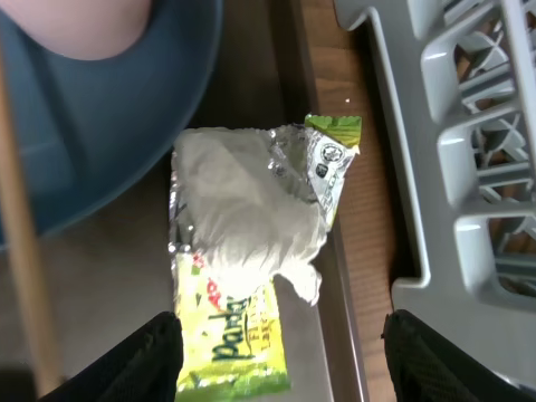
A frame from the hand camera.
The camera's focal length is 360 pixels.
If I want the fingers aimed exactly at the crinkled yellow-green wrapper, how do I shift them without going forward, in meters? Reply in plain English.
Go 0.024 meters to the left and 0.062 meters down.
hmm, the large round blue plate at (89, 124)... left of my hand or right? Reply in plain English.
Left, judging by the image.
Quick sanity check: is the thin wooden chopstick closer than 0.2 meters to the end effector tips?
Yes
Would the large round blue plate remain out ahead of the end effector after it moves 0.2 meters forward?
No
